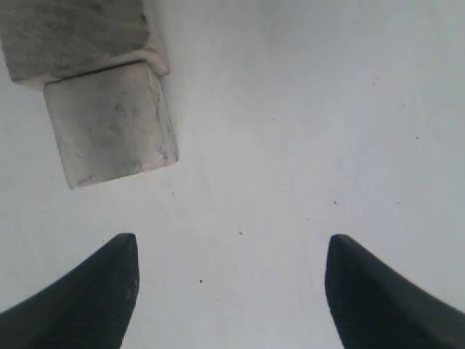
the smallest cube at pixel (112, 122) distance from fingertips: 6 centimeters.
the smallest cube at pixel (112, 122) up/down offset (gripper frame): 4 centimeters up.
